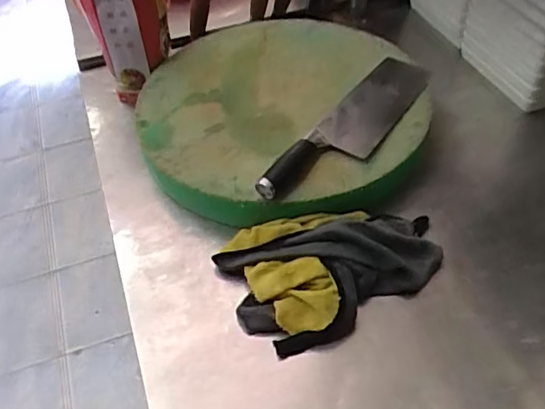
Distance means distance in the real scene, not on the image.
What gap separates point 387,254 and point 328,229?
0.234 feet

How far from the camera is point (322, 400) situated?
0.549 meters

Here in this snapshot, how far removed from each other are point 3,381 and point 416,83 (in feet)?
4.055

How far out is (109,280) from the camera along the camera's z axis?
63.09 inches

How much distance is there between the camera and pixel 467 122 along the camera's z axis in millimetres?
856

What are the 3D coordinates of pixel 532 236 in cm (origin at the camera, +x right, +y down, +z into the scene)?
(31.7, 3.9, 67.8)

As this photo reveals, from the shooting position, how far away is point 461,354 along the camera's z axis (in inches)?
22.02

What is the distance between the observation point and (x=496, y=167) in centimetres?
77.2

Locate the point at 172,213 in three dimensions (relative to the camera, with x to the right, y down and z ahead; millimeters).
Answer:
(-131, 12, 721)

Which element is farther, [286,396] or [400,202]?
[400,202]

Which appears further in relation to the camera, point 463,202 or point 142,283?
point 463,202

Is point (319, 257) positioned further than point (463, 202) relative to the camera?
No

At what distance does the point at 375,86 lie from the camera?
794mm

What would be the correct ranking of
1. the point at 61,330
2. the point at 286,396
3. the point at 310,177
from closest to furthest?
the point at 286,396 < the point at 310,177 < the point at 61,330

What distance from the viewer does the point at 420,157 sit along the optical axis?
75.1 cm

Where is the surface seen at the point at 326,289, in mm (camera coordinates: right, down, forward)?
(59, 92, 600)

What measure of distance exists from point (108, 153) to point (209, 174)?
187mm

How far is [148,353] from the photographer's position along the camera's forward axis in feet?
1.965

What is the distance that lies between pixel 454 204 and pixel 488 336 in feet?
0.681

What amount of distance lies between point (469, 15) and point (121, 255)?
670 mm

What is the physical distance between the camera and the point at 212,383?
56.4 centimetres

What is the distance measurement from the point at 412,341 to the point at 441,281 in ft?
0.267

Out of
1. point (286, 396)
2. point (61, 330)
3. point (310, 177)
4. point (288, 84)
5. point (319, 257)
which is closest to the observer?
point (286, 396)
